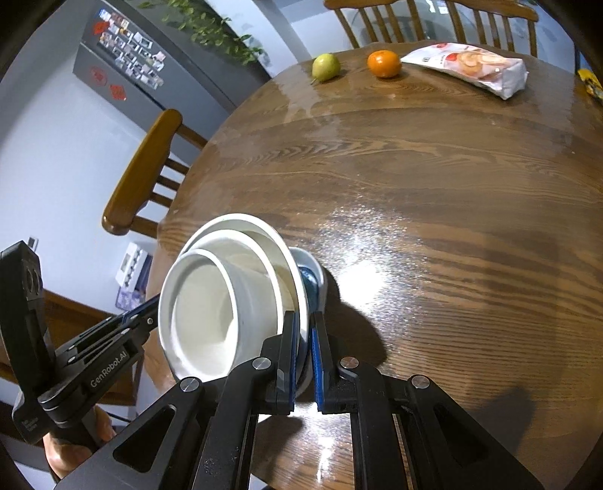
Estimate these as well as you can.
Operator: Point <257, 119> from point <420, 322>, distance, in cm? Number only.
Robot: 47.7
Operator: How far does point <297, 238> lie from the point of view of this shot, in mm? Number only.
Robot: 259
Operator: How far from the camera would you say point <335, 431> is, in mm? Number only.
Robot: 162
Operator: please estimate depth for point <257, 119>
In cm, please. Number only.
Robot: 43.1
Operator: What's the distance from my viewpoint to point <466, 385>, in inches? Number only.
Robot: 5.0
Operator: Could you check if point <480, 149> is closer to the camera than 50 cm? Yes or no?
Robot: yes
